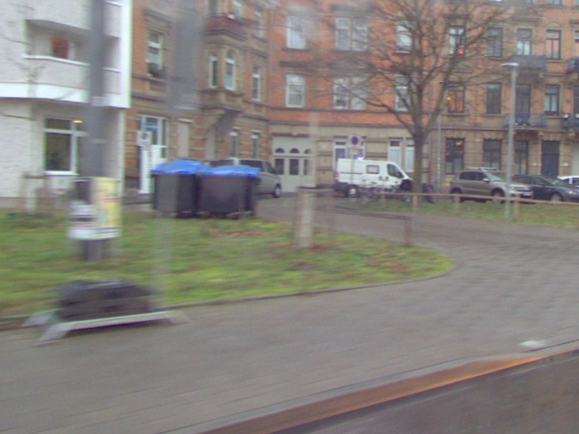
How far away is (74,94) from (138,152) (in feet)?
14.1

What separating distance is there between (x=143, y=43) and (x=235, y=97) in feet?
21.6

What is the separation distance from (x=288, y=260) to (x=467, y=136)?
33479 millimetres

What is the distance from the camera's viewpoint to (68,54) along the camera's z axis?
28.2 meters

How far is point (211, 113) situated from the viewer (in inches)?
1348

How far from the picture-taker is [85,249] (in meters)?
9.75

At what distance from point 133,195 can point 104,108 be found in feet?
67.3

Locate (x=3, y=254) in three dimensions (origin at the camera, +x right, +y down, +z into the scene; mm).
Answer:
(-4228, 524, 10059)

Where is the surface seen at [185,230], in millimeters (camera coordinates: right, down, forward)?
(-2247, 272, 14445)

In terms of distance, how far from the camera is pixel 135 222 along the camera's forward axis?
15634 mm

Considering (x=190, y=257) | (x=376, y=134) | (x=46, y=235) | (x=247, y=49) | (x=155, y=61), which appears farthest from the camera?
(x=376, y=134)

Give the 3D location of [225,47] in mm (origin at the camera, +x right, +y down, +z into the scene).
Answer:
(-3329, -8524, 33883)

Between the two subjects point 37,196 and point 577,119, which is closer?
point 37,196

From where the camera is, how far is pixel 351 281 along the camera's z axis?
8399mm

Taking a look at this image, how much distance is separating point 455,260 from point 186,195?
924 cm

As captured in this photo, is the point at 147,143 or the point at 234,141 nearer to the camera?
the point at 147,143

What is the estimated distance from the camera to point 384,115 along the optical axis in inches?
1607

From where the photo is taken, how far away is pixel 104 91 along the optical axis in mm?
9745

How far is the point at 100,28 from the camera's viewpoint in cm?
964

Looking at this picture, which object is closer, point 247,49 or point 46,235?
point 46,235

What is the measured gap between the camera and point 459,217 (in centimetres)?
1923

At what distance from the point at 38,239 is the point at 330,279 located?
5.80 m

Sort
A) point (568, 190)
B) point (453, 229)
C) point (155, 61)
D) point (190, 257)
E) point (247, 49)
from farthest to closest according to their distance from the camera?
point (247, 49)
point (155, 61)
point (568, 190)
point (453, 229)
point (190, 257)
